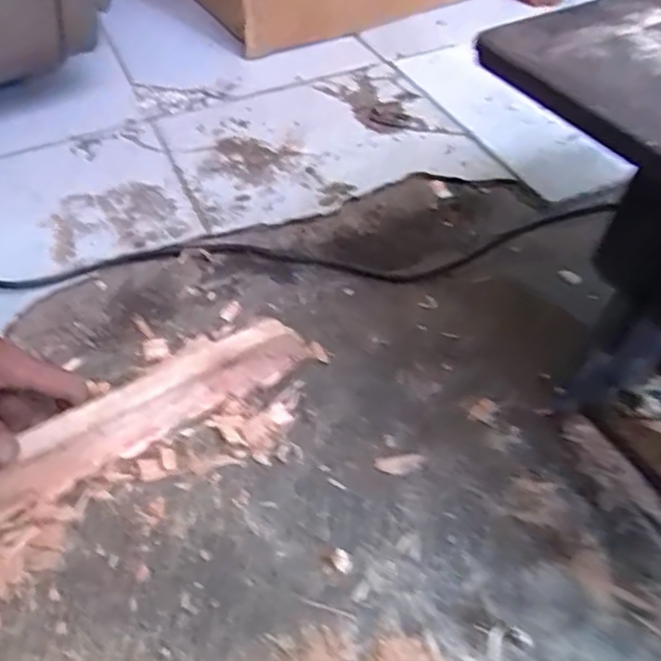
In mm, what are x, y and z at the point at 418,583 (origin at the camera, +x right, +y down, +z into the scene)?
(49, 145, 383)

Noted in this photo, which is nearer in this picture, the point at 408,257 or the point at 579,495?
the point at 579,495

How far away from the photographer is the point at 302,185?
0.593 metres

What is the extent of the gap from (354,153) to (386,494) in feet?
1.179

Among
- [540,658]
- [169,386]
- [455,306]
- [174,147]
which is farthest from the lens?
[174,147]

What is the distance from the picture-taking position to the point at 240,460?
0.422 metres

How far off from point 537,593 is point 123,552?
0.242m

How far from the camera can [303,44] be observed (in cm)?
75.5

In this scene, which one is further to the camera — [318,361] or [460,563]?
[318,361]

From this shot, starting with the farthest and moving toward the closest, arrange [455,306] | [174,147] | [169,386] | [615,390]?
[174,147] → [455,306] → [615,390] → [169,386]

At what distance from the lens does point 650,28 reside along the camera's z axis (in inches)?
12.41

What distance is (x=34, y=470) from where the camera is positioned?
0.385 m

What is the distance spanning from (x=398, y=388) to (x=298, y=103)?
0.379 metres

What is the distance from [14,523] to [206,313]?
204mm

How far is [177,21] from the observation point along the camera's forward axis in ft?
2.680

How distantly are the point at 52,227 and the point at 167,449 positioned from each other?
258 mm

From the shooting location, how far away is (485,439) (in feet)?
1.467

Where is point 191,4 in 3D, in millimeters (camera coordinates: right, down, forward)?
(-194, -455, 827)

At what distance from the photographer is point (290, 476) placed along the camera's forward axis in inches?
16.55

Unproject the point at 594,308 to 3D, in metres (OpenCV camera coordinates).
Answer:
(0.208, -0.019, 0.527)

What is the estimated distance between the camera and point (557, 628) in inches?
14.68

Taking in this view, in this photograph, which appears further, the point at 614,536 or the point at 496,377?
the point at 496,377

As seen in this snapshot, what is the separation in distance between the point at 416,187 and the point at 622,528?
1.109 ft
